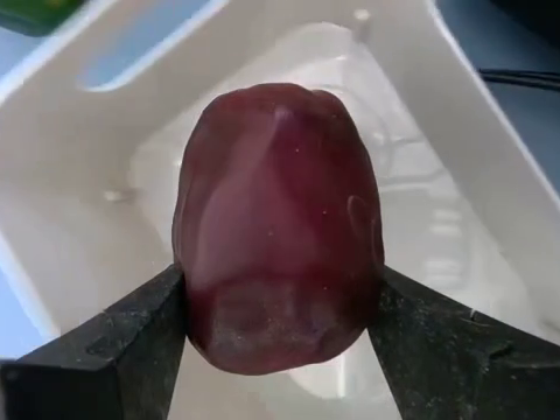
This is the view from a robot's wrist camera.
Based on this photo, what's the distance between the dark red fruit @ [275, 228] and the white container @ [49, 175]? I need it in cm. In the real scene, the dark red fruit @ [275, 228] and the white container @ [49, 175] are separated by 9.6cm, point to point.
More than 3.9cm between the camera and the dark red fruit @ [275, 228]? Write 1 for yes and 0 for no. 1
Which one is less deep in the scene, point [461, 176] or the white container @ [49, 175]? Measured from the camera, the closer of point [461, 176] and the white container @ [49, 175] is the white container @ [49, 175].
what depth is point [11, 239] at
I need it in cm. The distance from the camera to point [11, 239] comes out to 10.2cm.
What distance separates point [352, 146] from the camera? I need it in cm. The distance from the camera to point [352, 146] comes out to 9.6cm.
